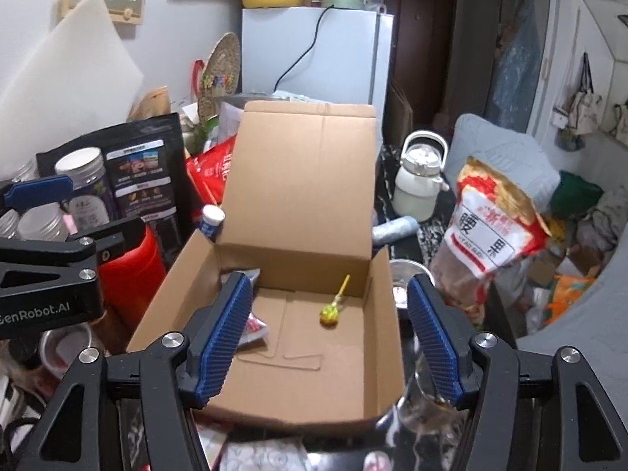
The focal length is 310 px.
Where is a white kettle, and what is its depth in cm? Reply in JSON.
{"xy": [417, 185], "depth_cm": 61.4}
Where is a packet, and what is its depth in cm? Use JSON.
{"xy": [495, 226], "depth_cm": 36.5}
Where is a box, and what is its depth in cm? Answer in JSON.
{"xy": [298, 201], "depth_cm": 45.4}
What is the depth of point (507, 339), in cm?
39.7
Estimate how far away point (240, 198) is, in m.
0.454
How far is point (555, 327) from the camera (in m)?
0.536
